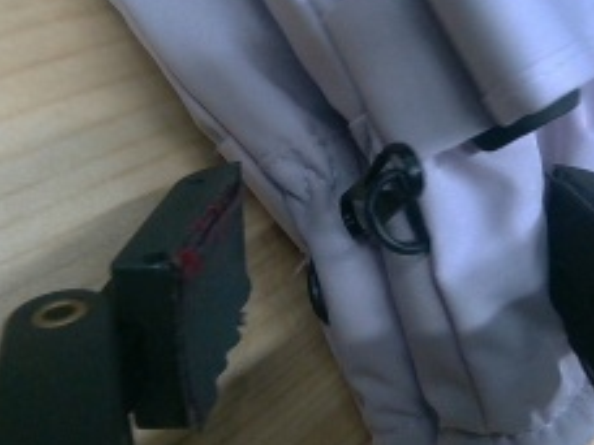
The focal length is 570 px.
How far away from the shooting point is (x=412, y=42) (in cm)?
8.1

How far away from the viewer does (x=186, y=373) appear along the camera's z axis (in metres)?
0.071

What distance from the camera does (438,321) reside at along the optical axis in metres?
0.088

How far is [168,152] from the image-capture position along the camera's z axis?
0.117 m

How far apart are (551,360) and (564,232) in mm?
21

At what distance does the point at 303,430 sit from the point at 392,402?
2.2 cm

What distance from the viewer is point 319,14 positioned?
8.7 centimetres

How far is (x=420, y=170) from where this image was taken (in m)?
0.083

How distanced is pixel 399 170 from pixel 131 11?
5.8 cm

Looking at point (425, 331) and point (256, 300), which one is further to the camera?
point (256, 300)

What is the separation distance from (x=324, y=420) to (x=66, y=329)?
59 millimetres

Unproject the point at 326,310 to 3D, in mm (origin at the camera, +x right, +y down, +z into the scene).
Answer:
(5, 15, 97)

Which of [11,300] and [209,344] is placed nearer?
[209,344]

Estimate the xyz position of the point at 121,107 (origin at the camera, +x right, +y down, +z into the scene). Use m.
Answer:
(-0.036, -0.024, 0.119)

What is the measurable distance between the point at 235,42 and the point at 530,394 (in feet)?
0.249

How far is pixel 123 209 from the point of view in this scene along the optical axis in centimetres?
11.2

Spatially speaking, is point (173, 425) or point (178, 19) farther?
point (178, 19)

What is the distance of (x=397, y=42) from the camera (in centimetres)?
8.1

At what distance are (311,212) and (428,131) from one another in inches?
0.97

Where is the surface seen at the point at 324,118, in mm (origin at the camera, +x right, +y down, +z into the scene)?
(5, -18, 97)

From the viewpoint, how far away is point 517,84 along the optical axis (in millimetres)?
73
